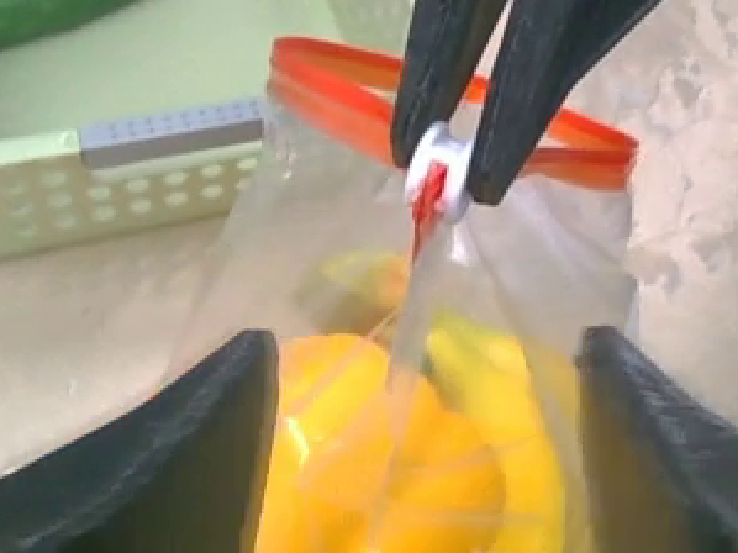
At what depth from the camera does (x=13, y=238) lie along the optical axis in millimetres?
395

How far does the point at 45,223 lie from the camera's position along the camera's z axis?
1.281 ft

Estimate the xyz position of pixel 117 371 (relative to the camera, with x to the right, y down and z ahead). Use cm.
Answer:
(-9.7, 3.6, 39.2)

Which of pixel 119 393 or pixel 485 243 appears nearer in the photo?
pixel 485 243

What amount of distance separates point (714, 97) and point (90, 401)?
34.9 centimetres

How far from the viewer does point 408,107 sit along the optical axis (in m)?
0.152

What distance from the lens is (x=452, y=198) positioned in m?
0.153

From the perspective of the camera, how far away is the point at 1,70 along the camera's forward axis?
455 mm

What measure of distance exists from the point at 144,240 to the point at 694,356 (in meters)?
0.247

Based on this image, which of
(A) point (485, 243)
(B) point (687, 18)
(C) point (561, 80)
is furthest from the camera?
(B) point (687, 18)

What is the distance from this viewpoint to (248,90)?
1.534ft

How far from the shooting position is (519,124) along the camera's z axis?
5.79 inches

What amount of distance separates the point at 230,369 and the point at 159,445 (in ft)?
0.087

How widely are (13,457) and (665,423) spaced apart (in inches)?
12.40

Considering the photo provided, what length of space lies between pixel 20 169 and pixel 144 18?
0.157 m

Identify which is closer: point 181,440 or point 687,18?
point 181,440

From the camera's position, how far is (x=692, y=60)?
1.696 feet

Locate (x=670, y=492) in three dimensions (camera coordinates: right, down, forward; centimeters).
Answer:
(2.8, 2.0, 8.9)

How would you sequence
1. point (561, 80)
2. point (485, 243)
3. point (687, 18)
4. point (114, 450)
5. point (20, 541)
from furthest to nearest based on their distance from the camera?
point (687, 18) → point (485, 243) → point (561, 80) → point (114, 450) → point (20, 541)

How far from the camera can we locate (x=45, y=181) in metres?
0.365

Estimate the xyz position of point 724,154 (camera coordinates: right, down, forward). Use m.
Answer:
(0.187, -0.064, 0.486)

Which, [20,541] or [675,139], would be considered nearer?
[20,541]
